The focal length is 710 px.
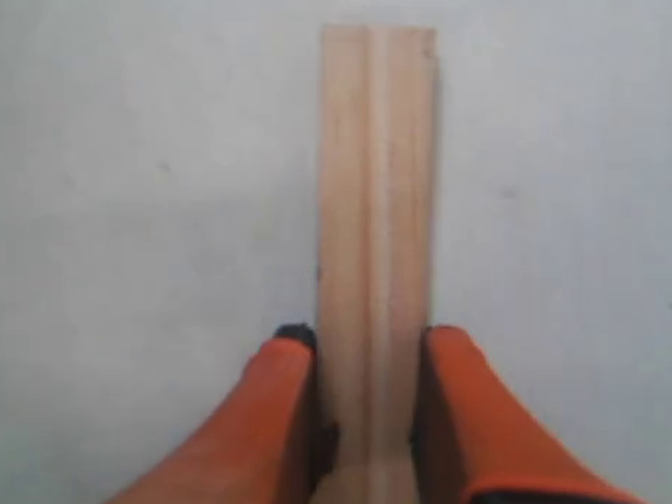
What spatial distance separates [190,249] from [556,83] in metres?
0.07

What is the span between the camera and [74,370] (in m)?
0.14

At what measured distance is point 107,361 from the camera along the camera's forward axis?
0.14m

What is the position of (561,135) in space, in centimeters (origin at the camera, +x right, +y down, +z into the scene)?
(3.6, -1.8, 11.1)

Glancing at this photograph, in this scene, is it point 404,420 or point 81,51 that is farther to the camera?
point 81,51

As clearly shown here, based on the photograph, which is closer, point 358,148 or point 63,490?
point 358,148

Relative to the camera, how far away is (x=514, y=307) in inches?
4.72

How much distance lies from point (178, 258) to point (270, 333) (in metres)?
0.02

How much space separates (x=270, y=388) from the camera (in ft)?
0.31

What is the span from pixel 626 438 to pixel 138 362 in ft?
0.29

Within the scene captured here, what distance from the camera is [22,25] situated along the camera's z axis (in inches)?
4.89

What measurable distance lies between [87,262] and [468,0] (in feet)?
0.27

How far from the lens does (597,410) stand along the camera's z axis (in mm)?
122

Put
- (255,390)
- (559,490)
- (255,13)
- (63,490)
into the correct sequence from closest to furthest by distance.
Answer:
(559,490), (255,390), (255,13), (63,490)

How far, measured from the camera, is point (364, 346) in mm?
118

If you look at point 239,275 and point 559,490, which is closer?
point 559,490

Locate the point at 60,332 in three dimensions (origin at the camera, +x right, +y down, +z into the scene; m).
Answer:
(-0.051, 0.015, 0.138)

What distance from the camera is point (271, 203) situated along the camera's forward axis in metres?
0.12

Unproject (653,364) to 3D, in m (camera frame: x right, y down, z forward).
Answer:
(0.052, 0.018, 0.117)

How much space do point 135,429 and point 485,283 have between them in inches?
2.81

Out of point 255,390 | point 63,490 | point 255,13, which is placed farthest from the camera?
point 63,490

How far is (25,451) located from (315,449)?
0.289 feet

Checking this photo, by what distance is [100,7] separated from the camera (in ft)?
0.40
